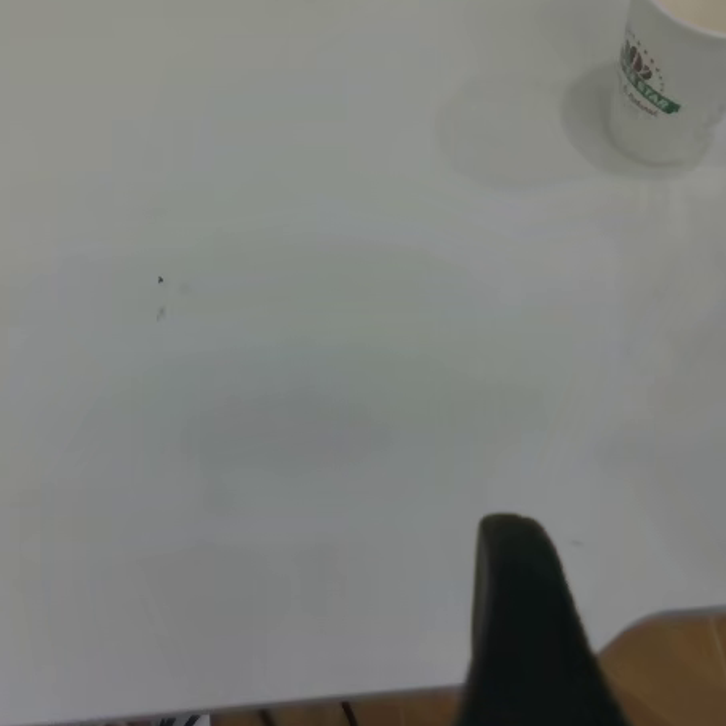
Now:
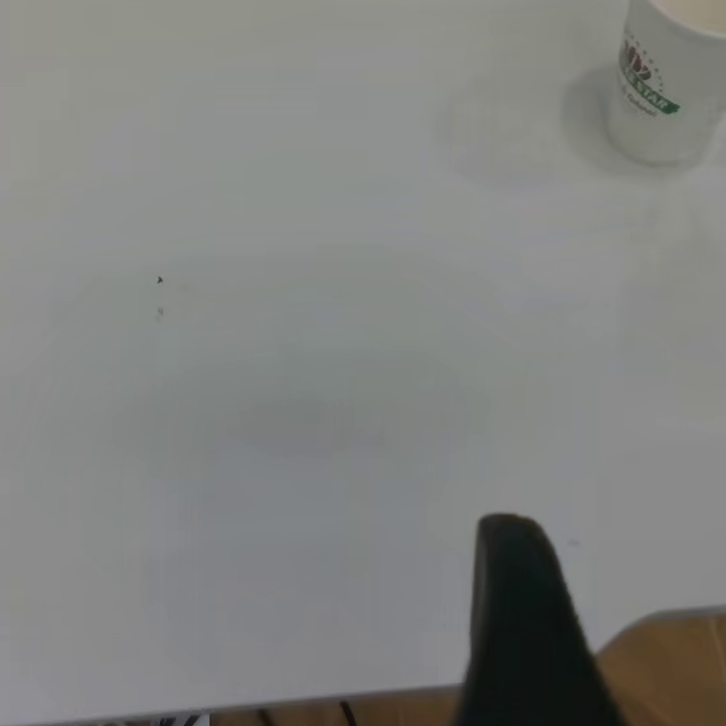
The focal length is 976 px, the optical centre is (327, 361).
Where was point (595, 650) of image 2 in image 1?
[597, 649]
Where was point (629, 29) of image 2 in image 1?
[630, 29]
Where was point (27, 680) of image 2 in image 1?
[29, 681]
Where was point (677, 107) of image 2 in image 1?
[678, 107]
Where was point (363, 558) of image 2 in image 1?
[365, 559]
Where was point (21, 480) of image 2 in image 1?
[22, 481]
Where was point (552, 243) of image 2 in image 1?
[553, 243]
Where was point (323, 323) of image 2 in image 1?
[324, 324]
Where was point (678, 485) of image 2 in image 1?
[680, 485]
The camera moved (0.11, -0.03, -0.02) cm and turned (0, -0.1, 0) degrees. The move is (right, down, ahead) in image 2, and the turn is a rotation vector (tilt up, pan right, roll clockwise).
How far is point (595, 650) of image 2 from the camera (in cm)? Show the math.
Same point in image 1: (597, 649)
Lens distortion: small
Without the rotation = (597, 649) rotated by (0, 0.1, 0) degrees = (599, 649)
Disparity in x = 599 - 595 = 4 px, too small to triangulate
Depth ~ 46.1 cm
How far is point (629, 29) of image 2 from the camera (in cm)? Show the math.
Same point in image 1: (630, 29)
Lens distortion: small
Without the rotation = (630, 29) rotated by (0, 0.1, 0) degrees = (632, 29)
Disparity in x = 632 - 629 = 3 px, too small to triangulate
Depth ~ 51.5 cm
